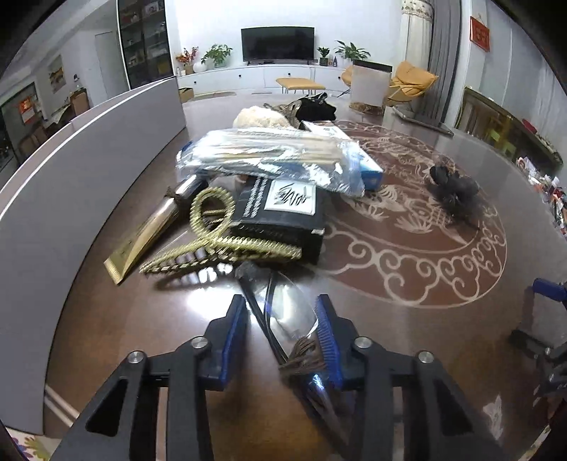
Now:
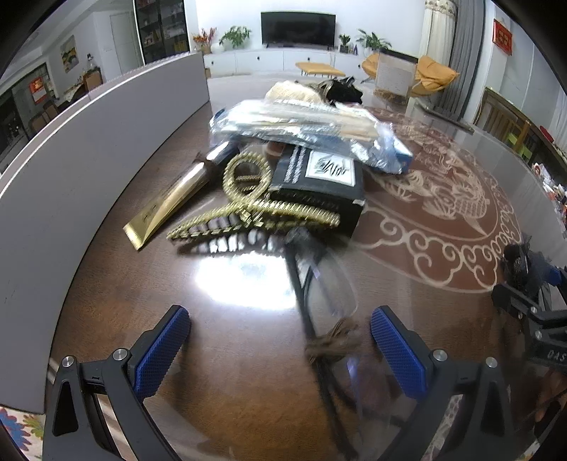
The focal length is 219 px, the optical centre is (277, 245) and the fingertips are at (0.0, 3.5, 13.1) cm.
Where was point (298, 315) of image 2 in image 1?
[267, 342]
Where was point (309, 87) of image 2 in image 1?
[278, 109]
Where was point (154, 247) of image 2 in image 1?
[132, 281]
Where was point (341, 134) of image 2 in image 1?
[301, 160]
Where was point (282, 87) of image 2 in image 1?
[247, 115]
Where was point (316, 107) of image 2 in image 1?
[279, 132]
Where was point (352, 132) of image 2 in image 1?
[314, 156]
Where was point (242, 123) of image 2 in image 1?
[205, 157]
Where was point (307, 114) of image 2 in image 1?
[269, 141]
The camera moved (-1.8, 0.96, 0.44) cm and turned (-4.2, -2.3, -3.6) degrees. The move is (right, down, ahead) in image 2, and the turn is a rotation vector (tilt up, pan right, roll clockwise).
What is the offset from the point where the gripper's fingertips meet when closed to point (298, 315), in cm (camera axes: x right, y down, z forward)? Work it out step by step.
In image 1: (267, 342)
Lens distortion: too large to triangulate
Depth by eye ~ 11.7 cm
Right of the camera = (x - centre x) * depth / focal length = (298 - 277) * 11.7 / 219 = 1.1 cm
Down from the camera = (y - centre y) * depth / focal length = (315 - 245) * 11.7 / 219 = 3.7 cm
From the fingertips = (right, down, depth) - fingertips = (1.1, 3.7, 11.7) - (0.0, 3.5, 13.1) = (1.1, 0.2, -1.4) cm
Between the fingers? yes
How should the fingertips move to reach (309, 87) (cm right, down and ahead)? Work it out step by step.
In image 1: (278, 109)
Lens distortion: too large to triangulate
Depth by eye ~ 21.0 cm
Right of the camera ~ 3.9 cm
Down from the camera ~ -19.1 cm
From the fingertips = (right, down, depth) - fingertips = (3.9, -19.1, 21.0) - (0.0, 3.5, 13.1) = (3.9, -22.6, 7.9) cm
Between the fingers? no
